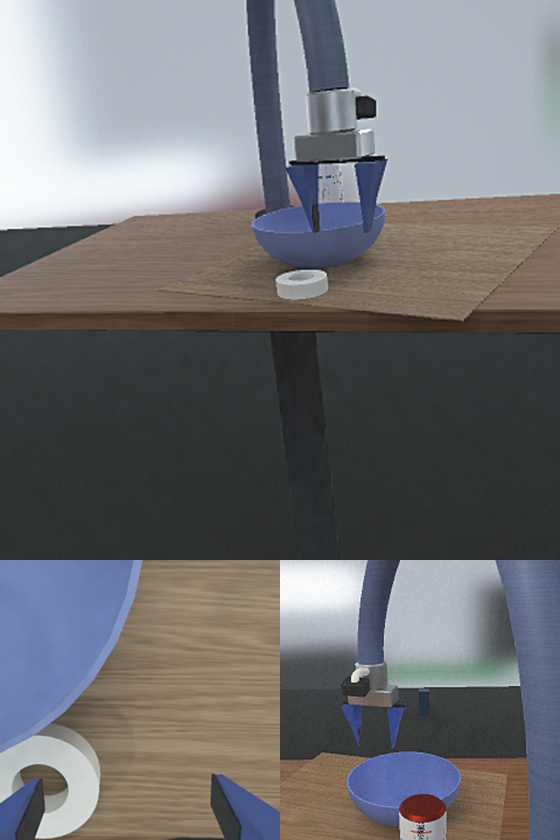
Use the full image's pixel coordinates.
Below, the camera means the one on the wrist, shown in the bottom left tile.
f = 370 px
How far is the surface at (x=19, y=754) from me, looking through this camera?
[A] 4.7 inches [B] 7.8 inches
B
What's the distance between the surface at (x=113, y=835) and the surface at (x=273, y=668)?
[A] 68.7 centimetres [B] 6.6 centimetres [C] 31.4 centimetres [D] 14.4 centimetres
D
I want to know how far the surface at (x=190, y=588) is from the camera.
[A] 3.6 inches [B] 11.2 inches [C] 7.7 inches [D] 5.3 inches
C
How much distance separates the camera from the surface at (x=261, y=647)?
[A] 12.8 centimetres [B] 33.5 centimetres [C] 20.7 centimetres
C
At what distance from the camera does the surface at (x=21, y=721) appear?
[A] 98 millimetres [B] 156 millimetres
B
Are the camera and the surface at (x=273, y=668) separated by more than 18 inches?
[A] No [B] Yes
A
